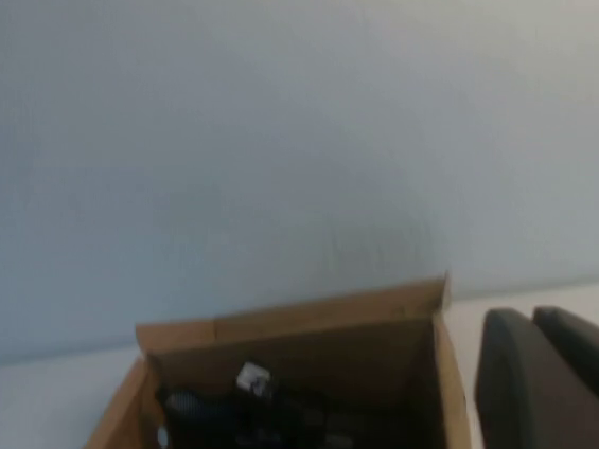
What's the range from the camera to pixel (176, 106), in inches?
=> Roughly 26.2 in.
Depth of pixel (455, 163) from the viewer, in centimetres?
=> Roughly 67.5 cm.
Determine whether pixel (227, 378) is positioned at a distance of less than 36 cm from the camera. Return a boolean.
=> False
